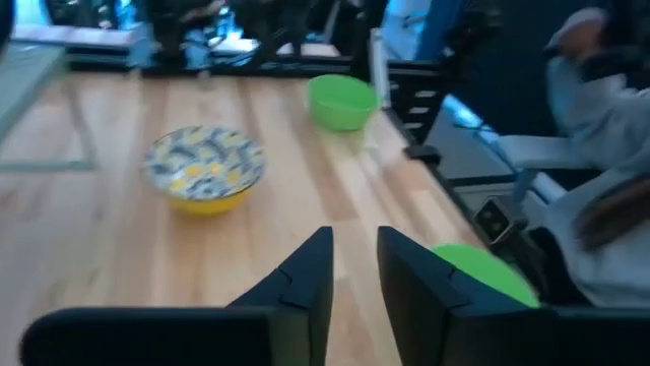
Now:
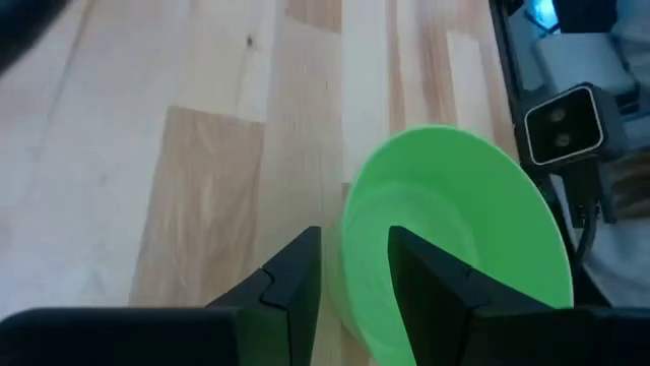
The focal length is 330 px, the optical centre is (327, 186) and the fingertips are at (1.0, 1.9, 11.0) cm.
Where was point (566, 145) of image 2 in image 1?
[500, 228]
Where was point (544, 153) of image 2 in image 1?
[492, 235]
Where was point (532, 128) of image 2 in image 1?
[480, 226]
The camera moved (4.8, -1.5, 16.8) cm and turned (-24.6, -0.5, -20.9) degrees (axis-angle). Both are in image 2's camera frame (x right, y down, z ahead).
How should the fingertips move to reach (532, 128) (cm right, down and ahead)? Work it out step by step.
Match in image 1: (480, 226)
Lens distortion: small
Corrected for the turn = (480, 226) rotated by (24.6, 0.5, 20.9) degrees = (486, 139)
Shift in x = 486 - 532 = -46 px
Pixels from centre = 486 - 327 = 159 px
Depth = (focal length * move right - pixels from centre * move ahead) / shift = (330 * 4.8 - 159 * 16.8) / (-46) = (1584 - 2671.2) / (-46) = -1087.2 / (-46) = 23.6 cm
Right of the camera ≈ 14.8 cm
Down from the camera ≈ -4.2 cm
Offset = (right, down, depth) - fingertips = (14.8, -4.2, 23.6) - (1.0, 1.9, 11.0) = (13.8, -6.1, 12.6) cm
If I closed now, would that point be between the fingertips? no
